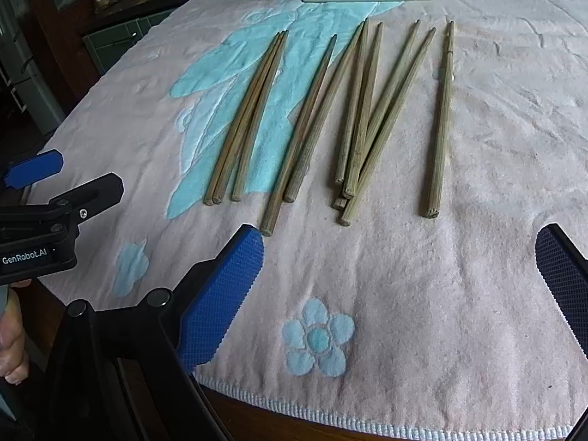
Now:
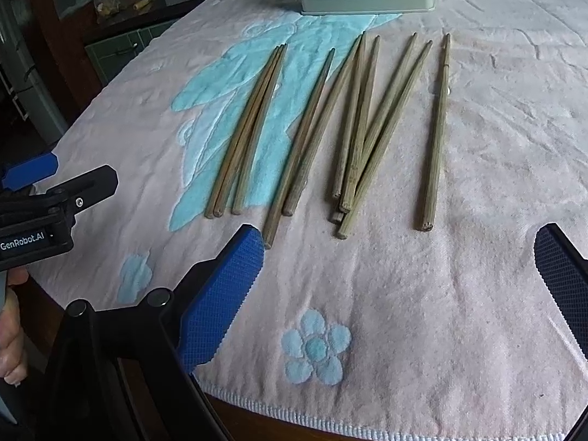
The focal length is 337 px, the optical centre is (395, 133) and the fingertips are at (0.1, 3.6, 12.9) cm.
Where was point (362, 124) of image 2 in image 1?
[365, 110]
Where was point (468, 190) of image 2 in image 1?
[473, 177]
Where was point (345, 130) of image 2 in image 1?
[348, 116]
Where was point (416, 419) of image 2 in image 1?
[421, 412]
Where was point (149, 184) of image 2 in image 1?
[146, 172]
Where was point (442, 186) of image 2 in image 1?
[448, 173]
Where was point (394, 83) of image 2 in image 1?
[397, 70]
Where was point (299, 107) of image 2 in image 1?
[300, 92]
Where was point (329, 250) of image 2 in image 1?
[331, 237]
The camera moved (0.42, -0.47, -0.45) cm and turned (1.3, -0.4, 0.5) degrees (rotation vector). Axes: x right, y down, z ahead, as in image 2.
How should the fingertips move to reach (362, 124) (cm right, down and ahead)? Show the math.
In image 1: (365, 110)
Lens distortion: small
With the camera's turn undone = (365, 110) rotated by (-1.3, 0.4, -0.5) degrees = (367, 118)
Disparity in y = 118 - 124 = -6 px, too small to triangulate
Depth by eye ≈ 25.4 cm
Right of the camera = (x - centre x) × depth / focal length = (362 - 395) × 25.4 / 337 = -2.5 cm
Down from the camera = (y - centre y) × depth / focal length = (124 - 133) × 25.4 / 337 = -0.7 cm
Offset = (right, down, depth) - fingertips = (-2.5, -0.7, 25.4) - (0.1, 3.6, 12.9) = (-2.6, -4.3, 12.5) cm
Between the fingers? no
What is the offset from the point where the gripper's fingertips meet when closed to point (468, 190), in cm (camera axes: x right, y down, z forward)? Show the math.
In image 1: (473, 177)
Lens distortion: small
With the camera's turn undone = (473, 177) rotated by (-1.3, 0.4, -0.5) degrees = (476, 184)
Disparity in x = 476 - 468 = 8 px, too small to triangulate
Depth by eye ≈ 21.3 cm
Right of the camera = (x - centre x) × depth / focal length = (468 - 395) × 21.3 / 337 = 4.6 cm
Down from the camera = (y - centre y) × depth / focal length = (190 - 133) × 21.3 / 337 = 3.6 cm
Offset = (right, down, depth) - fingertips = (4.6, 3.6, 21.3) - (0.1, 3.6, 12.9) = (4.5, 0.0, 8.4) cm
Between the fingers? no
